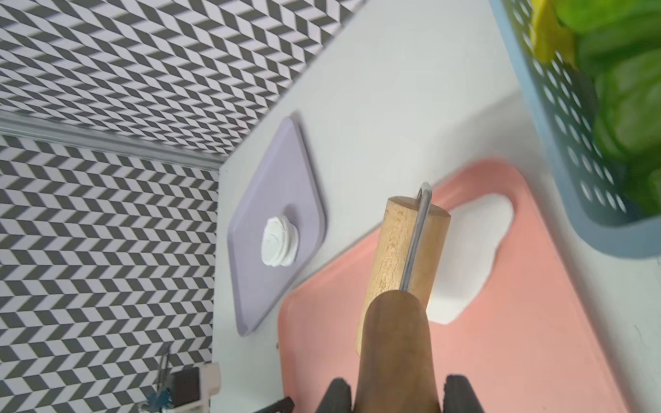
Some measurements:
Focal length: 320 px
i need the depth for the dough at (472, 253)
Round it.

It's roughly 23 centimeters from the lens.

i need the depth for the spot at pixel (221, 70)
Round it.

It's roughly 56 centimeters from the lens.

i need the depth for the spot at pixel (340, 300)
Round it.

It's roughly 36 centimeters from the lens.

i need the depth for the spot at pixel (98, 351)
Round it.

It's roughly 69 centimeters from the lens.

